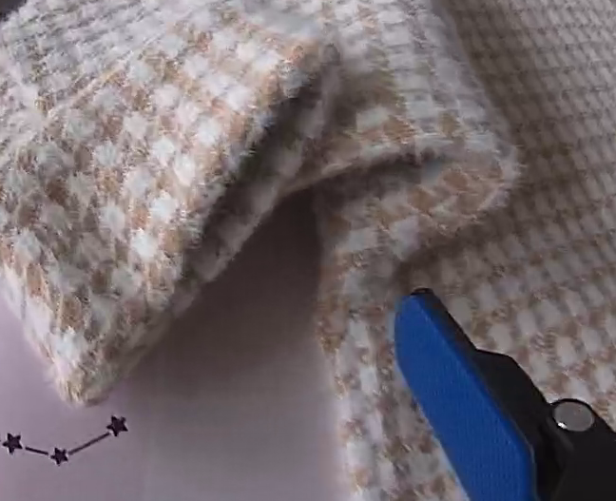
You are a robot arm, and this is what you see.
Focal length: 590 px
### How far away does pixel (0, 64) sit from the point where this was shot? Round it. Write numbers in words.
Sixteen centimetres

### delta depth pixel (329, 247) vs pixel (115, 235)? Round it. Write numbers in words.
Three centimetres

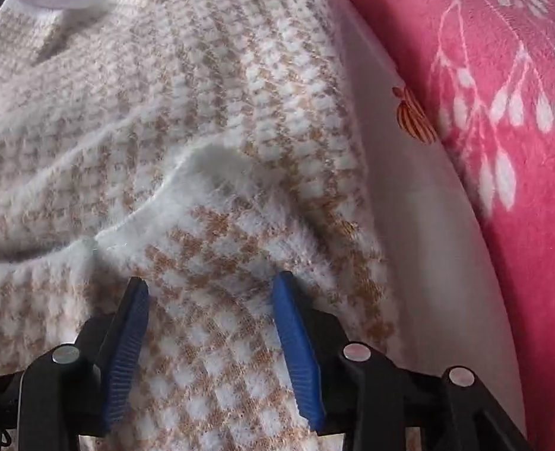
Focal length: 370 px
### How far away does pixel (415, 212) sit from the point where this was shot? Round it. Write numbers in words.
Fourteen centimetres

### delta depth pixel (216, 115) vs pixel (379, 212)? Round it. Write numbers in words.
Two centimetres

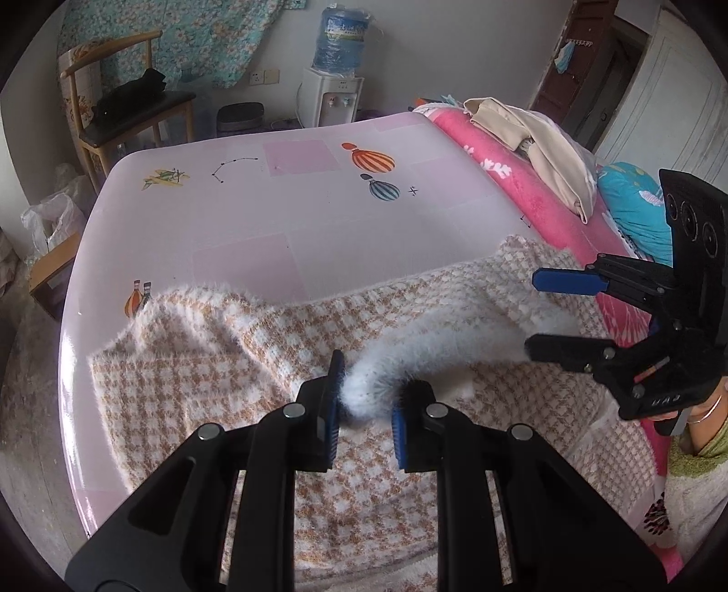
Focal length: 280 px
### How far away does pixel (385, 274) sit from the point where this was shot? Round it. Write numbers in words.
Twenty-six centimetres

### delta depth pixel (135, 198) vs pixel (226, 375)? Round it. Write numbers in words.
Ten centimetres

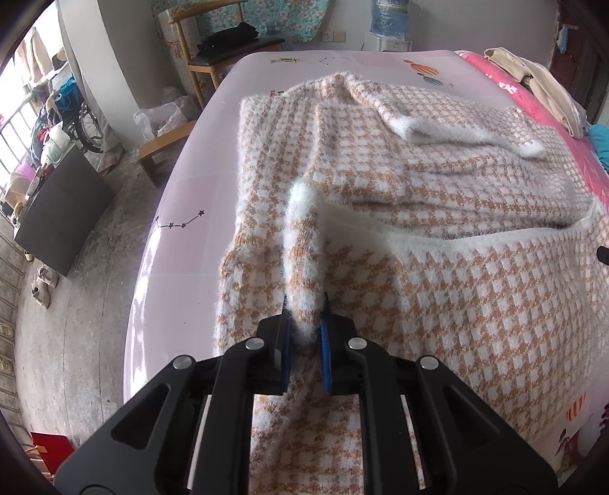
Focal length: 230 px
### How far away does pixel (286, 312) sit from the point where this was shot? Round it. Write numbers in words.
Ten centimetres

### delta depth pixel (247, 191) vs pixel (262, 278)? Round it. Write numbers in words.
Three centimetres

